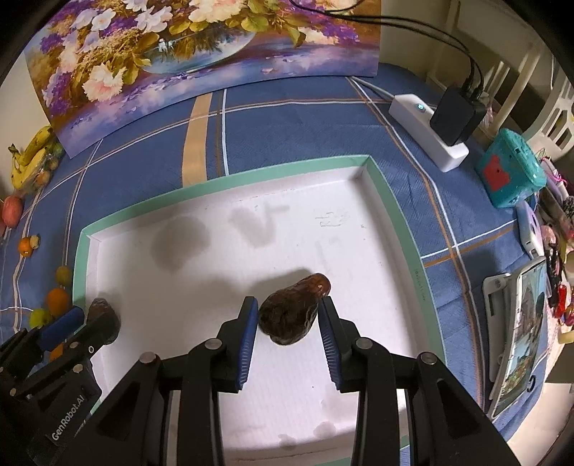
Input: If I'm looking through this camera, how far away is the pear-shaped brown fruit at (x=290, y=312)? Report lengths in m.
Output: That's 0.124 m.
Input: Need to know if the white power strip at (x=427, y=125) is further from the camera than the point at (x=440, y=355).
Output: yes
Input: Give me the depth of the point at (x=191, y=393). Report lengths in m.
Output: Approximately 0.051 m.
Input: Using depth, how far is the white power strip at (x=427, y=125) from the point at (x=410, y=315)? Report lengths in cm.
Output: Roughly 21.2 cm in a straight line.
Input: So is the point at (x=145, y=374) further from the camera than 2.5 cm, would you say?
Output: yes
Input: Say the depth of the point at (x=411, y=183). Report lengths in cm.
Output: 18.7 cm or so.
